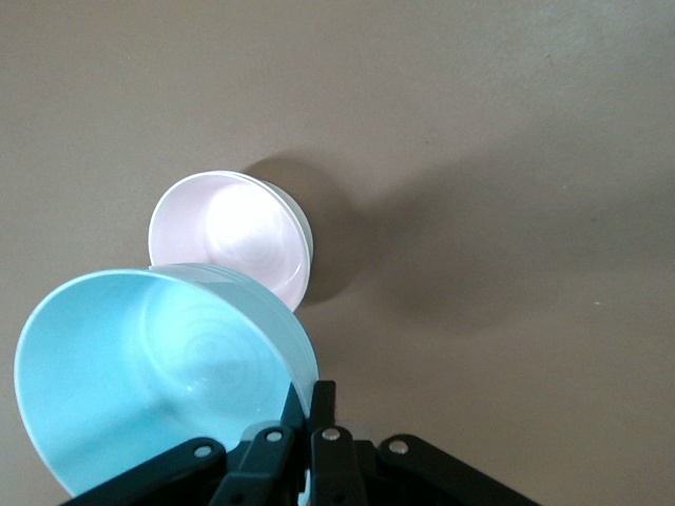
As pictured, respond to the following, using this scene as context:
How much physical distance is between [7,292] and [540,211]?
1.638ft

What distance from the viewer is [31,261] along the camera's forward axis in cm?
39.5

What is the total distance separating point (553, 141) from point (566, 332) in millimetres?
134

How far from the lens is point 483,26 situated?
24.7 cm

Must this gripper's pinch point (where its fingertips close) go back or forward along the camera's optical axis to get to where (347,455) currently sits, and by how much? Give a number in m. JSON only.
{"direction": "back", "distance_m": 0.058}

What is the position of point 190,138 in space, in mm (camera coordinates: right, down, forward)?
(-117, -90, 317)

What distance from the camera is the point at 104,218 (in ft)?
1.179

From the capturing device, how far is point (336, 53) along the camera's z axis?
0.273 meters

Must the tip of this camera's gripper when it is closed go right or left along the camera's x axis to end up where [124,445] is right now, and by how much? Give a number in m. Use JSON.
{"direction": "left", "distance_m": 0.087}

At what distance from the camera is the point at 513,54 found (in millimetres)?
248

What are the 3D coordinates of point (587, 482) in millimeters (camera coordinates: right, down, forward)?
(194, 178, 316)

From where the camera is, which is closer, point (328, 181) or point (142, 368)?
point (142, 368)

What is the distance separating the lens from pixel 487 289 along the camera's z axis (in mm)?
295

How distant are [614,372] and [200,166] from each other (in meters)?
0.344

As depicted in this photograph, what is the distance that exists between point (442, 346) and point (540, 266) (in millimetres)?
94

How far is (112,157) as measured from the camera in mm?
340

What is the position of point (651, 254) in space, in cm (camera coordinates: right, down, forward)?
(20.1, 0.0, 26.1)

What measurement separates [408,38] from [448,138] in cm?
6.8

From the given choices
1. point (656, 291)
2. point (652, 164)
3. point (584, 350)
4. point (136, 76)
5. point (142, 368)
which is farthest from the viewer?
point (136, 76)

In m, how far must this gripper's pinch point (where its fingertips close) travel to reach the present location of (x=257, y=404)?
0.044

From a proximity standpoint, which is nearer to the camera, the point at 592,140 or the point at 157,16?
the point at 592,140

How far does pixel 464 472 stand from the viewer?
9.8cm

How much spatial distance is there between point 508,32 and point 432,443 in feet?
1.011

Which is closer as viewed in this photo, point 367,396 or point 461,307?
point 461,307

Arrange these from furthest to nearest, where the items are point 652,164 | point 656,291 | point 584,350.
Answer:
point 584,350, point 656,291, point 652,164

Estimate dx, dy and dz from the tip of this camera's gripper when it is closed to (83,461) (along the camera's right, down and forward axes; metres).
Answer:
(-0.097, 0.027, 0.006)

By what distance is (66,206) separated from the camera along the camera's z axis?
0.366m
